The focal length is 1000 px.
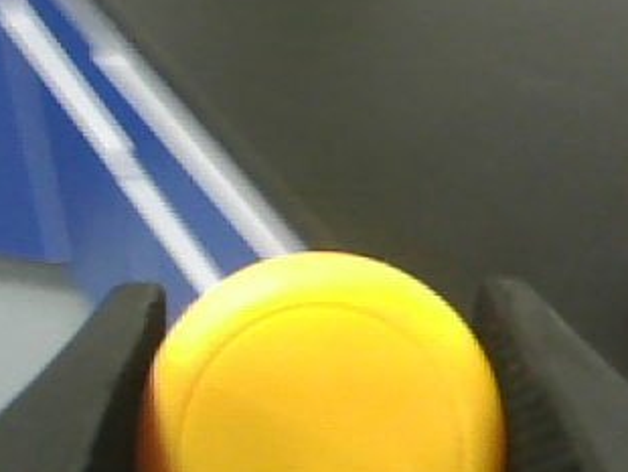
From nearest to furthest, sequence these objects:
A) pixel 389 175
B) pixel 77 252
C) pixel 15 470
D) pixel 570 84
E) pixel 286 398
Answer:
pixel 15 470 < pixel 286 398 < pixel 389 175 < pixel 570 84 < pixel 77 252

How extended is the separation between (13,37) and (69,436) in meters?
1.258

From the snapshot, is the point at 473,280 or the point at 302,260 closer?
the point at 302,260

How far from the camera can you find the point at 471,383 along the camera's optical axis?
0.112m

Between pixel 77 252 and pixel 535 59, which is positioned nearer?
pixel 535 59

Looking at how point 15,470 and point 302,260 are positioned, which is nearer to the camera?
point 15,470

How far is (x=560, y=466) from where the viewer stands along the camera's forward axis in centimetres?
8.9

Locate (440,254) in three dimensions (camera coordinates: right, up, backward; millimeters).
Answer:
(67, -9, -533)

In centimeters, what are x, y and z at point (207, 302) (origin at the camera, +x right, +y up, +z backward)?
(-1.2, -0.7, -11.3)

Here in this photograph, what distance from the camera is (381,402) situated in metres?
0.108

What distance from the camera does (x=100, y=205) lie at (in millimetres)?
1158

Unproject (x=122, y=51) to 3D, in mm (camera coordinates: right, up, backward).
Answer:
(-151, 144, -777)

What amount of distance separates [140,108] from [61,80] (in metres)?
0.339

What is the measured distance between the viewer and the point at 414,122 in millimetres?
626

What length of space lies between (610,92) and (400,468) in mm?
577

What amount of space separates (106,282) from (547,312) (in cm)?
124.4

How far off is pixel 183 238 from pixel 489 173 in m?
0.362

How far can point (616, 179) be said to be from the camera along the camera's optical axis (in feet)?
1.882

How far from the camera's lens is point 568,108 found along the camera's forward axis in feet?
2.070

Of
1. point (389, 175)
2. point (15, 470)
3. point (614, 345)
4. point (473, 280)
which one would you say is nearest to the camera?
point (15, 470)

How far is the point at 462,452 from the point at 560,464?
0.073ft

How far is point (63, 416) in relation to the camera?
89mm

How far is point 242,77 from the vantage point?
0.674 metres
